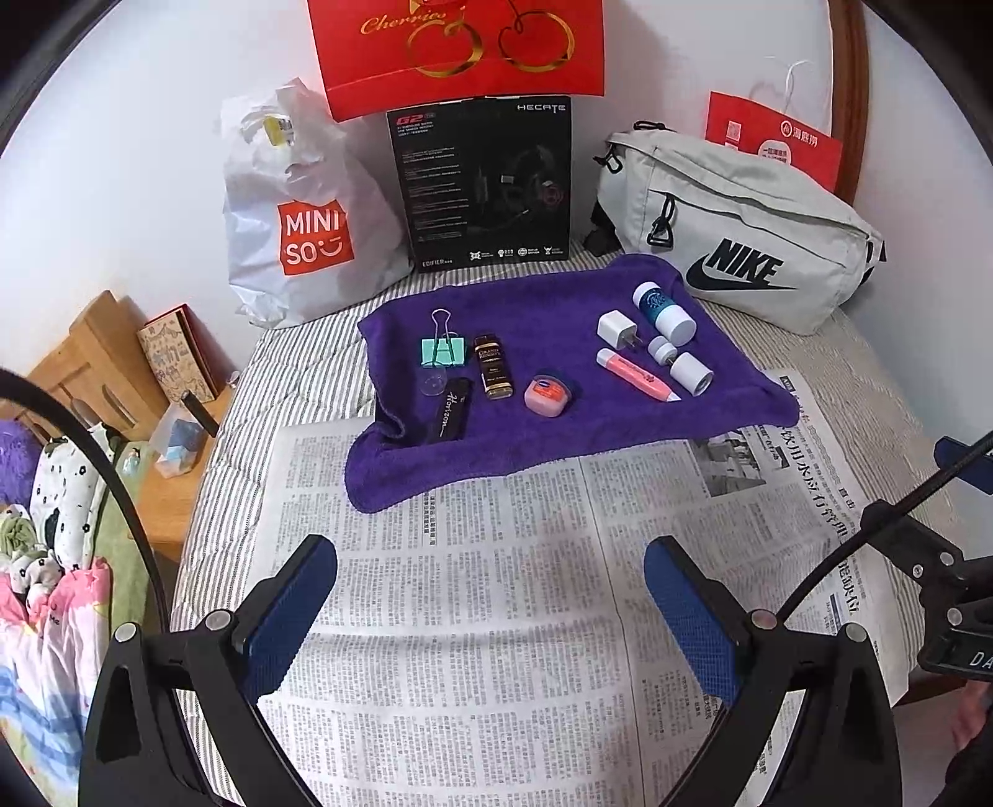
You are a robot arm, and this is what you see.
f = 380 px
> If this photo were mirrored by mistake, on which side of the blue-labelled bottle seen at 663,311 would the teal binder clip seen at 442,348 appear, right or left?
right
> In normalised coordinates running from -1 at the left edge to +1 at the right edge, is the grey Nike pouch seen at 745,236's horizontal coordinate positive or negative?
positive
> Which direction would be a mistaken instruction for sliding from the newspaper seen at 496,621 over to the small white bottle seen at 682,365 in this image, right or left?
left
